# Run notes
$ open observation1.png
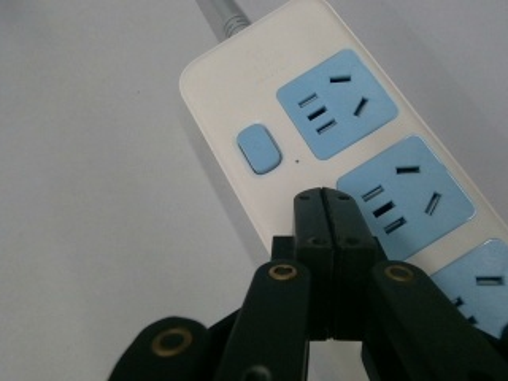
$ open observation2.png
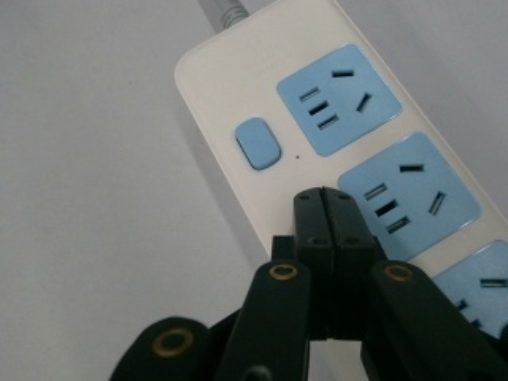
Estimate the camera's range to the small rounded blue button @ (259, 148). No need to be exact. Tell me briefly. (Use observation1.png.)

The small rounded blue button @ (259, 148) lies at roughly 5 inches from the camera.

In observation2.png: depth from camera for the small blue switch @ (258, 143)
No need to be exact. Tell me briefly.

The depth of the small blue switch @ (258, 143) is 5 inches.

